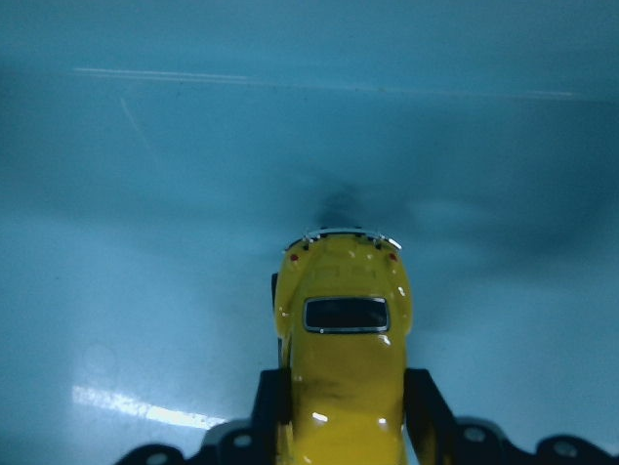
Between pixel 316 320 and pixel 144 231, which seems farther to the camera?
pixel 144 231

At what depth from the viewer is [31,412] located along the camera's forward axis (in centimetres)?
18.7

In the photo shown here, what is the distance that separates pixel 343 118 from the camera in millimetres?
168

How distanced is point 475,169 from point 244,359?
117mm

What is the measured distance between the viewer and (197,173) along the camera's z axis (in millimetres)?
172

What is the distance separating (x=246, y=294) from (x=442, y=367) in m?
0.084

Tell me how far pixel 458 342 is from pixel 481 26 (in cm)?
11.9

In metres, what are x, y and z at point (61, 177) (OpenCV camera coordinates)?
(-0.095, -0.021, 0.173)

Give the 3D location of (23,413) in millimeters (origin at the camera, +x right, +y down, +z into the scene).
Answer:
(-118, 75, 188)

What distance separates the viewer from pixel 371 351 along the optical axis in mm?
136

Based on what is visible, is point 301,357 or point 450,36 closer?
point 301,357

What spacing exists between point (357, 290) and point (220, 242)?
0.062m

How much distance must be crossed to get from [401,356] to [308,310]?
0.032 m

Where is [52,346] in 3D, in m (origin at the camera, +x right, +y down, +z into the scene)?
(-0.104, 0.046, 0.183)

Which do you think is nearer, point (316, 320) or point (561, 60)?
point (316, 320)

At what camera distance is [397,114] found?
168 millimetres

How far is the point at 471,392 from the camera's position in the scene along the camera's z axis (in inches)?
7.14

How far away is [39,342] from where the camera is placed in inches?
7.20

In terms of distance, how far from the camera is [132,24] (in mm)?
163

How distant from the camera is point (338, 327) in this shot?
5.43 inches

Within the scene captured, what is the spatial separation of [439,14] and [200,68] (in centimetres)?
8.9
